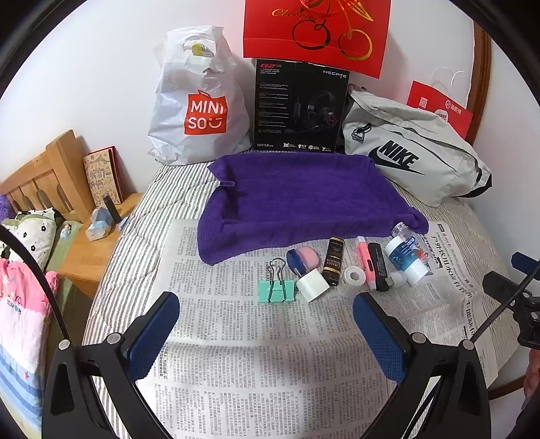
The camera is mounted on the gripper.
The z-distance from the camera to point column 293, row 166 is 420 millimeters.
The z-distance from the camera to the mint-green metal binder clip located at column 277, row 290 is 234 millimeters.
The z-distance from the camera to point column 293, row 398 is 153 millimeters.
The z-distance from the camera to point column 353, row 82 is 408 millimeters.
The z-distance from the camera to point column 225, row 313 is 223 millimeters.
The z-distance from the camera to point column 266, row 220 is 320 millimeters.
